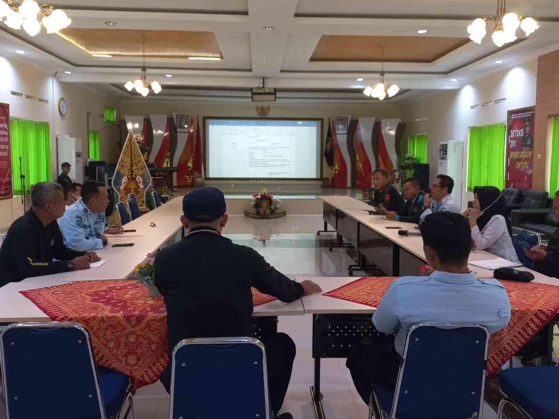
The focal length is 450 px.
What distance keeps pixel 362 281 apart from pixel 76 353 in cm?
154

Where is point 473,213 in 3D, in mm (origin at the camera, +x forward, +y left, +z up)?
(3512, -1536, -29)

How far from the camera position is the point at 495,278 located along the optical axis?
8.48 feet

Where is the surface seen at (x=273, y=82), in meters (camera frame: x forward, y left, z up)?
(10.70, 0.13, 3.07)

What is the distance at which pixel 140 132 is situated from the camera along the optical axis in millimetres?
14155

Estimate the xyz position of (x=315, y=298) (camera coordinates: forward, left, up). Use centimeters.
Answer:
(223, -18, -44)

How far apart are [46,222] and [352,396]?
7.01ft

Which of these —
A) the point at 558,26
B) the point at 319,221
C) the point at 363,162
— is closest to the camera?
the point at 558,26

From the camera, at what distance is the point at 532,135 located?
764cm

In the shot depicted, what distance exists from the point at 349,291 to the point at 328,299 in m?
0.19

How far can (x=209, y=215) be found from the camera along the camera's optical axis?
1.78 m

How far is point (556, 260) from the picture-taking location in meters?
2.83

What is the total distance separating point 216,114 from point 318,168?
161 inches

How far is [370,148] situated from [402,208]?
9.63 meters

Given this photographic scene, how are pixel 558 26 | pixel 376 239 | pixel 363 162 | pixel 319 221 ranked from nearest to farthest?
pixel 376 239 → pixel 558 26 → pixel 319 221 → pixel 363 162

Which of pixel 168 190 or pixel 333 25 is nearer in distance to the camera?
pixel 333 25

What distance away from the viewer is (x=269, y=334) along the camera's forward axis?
233 centimetres

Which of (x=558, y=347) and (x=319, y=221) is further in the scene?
(x=319, y=221)

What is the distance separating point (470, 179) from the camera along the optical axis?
10148 mm

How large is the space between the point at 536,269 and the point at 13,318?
3075mm

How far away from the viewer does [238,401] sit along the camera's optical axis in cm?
153

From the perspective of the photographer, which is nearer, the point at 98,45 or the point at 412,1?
the point at 412,1

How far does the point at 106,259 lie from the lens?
10.3ft
